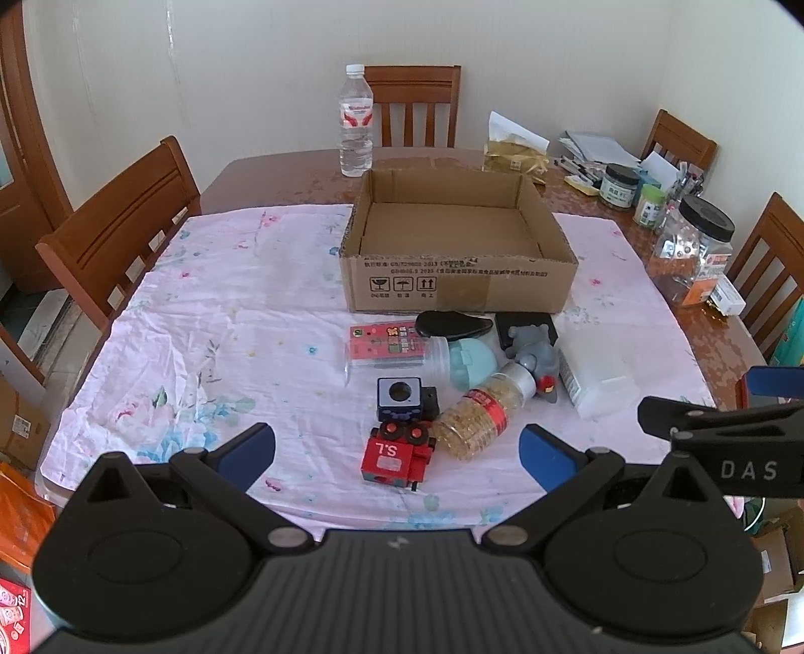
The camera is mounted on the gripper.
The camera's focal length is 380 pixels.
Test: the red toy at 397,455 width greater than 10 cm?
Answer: nope
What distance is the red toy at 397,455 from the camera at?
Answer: 27.6 cm
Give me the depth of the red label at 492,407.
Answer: 28.5 cm
